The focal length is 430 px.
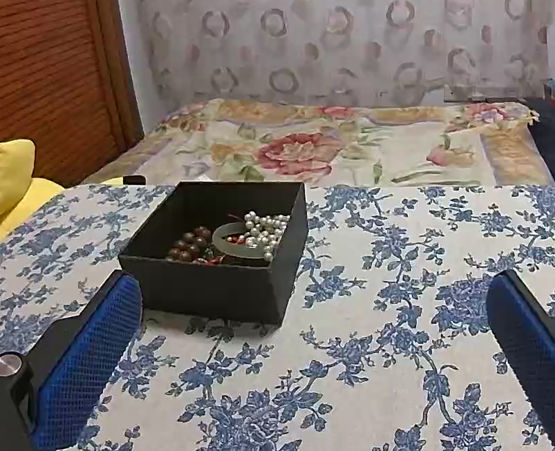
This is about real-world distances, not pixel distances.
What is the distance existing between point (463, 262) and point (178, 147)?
1.120m

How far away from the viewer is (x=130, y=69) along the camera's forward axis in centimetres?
221.1

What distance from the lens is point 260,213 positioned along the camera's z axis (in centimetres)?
41.4

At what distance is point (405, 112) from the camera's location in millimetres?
1398

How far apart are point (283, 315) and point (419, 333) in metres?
0.103

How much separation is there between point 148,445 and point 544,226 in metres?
0.389

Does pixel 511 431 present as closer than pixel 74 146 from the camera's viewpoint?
Yes

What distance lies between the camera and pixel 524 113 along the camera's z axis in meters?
1.226

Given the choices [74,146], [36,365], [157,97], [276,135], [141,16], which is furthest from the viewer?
[157,97]

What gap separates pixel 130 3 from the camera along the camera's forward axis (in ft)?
6.815

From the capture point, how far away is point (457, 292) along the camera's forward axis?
1.046 ft

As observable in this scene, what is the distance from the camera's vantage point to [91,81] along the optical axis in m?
1.275

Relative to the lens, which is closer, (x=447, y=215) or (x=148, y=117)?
(x=447, y=215)

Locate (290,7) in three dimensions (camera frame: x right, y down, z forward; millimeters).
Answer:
(53, -1098, 1956)

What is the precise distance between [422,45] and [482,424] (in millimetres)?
2072

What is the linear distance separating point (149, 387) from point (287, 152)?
1.056 m

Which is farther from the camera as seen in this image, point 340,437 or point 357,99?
point 357,99

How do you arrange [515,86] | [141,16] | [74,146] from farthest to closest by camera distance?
[141,16], [515,86], [74,146]

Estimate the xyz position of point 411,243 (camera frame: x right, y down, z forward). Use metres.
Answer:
(0.124, 0.019, 0.384)

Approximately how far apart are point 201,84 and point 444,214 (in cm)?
212.6

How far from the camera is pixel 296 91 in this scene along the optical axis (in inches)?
86.68

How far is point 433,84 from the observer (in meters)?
2.014

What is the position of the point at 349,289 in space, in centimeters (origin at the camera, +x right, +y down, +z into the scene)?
(5.8, 5.3, 34.6)
